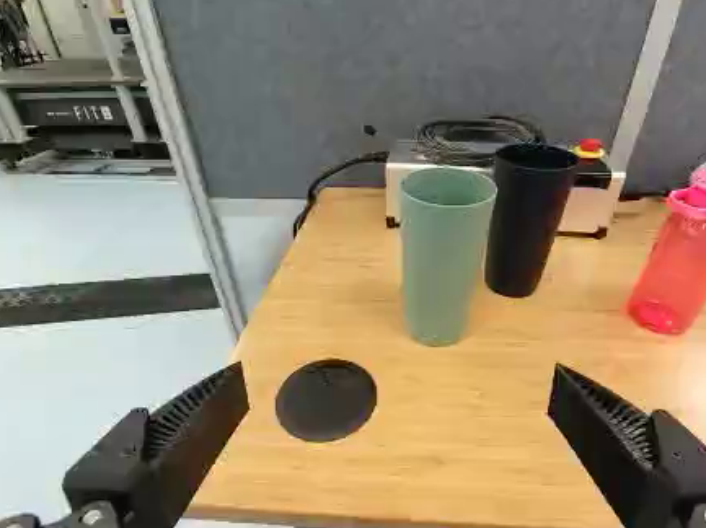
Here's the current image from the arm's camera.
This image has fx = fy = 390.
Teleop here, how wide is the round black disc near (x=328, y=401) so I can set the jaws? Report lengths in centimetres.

Best guess: 9.4 cm.

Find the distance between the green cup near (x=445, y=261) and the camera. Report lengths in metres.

Looks like 0.346 m.

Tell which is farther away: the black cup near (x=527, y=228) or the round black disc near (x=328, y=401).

The black cup is deeper.

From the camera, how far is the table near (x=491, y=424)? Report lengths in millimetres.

Estimated at 344 mm.

